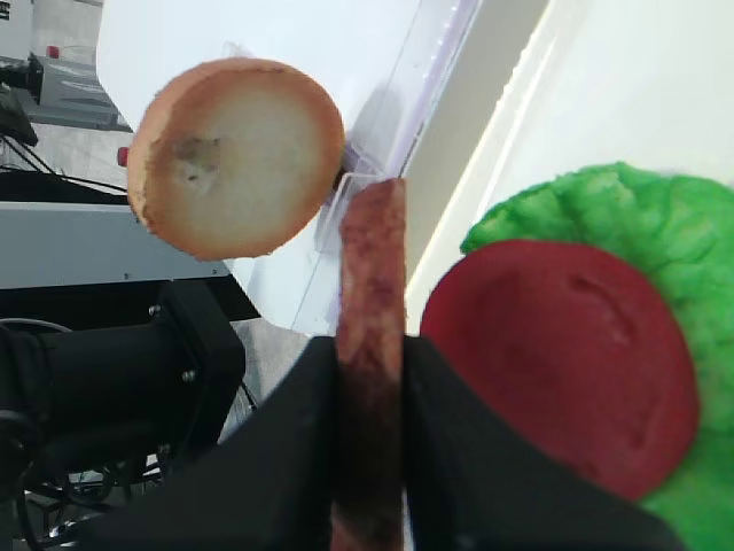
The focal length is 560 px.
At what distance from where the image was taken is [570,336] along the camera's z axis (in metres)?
0.156

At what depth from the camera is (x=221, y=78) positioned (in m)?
0.214

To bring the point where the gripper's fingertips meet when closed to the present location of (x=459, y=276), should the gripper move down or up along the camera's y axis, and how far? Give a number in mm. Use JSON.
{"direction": "up", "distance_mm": 19}

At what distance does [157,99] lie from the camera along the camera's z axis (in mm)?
213

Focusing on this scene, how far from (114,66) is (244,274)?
0.989 ft

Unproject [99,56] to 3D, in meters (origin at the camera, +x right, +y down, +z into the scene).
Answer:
(-0.270, -0.200, 0.563)

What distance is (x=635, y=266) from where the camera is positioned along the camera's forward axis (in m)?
0.152

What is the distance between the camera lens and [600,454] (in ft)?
0.492

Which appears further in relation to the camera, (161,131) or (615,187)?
(161,131)

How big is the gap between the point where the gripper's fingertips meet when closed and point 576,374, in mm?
66

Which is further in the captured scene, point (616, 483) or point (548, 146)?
point (548, 146)

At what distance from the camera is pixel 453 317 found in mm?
181

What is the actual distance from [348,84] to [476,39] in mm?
99

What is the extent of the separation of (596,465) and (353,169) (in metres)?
0.167

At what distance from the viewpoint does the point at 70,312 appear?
90.3 cm

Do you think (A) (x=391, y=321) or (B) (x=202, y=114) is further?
(B) (x=202, y=114)

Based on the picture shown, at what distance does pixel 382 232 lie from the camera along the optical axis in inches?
4.18

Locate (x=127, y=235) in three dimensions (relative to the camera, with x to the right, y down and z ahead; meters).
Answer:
(-0.390, -0.035, 0.907)

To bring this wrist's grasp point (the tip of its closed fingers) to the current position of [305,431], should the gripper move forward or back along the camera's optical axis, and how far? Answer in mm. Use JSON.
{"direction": "back", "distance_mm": 42}

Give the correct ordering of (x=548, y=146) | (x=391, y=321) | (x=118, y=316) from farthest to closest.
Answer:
(x=118, y=316), (x=548, y=146), (x=391, y=321)

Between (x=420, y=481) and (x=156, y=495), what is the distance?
0.044 meters

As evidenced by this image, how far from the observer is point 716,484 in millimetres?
138

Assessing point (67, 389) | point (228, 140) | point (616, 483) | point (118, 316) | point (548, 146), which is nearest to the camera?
point (616, 483)

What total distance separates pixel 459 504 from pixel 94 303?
98.0cm

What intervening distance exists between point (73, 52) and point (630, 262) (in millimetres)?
1393

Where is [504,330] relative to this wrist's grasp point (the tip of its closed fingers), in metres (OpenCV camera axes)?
(0.041, -0.003, 0.047)

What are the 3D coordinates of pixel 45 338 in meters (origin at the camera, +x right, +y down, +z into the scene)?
(-0.208, 0.051, 0.362)
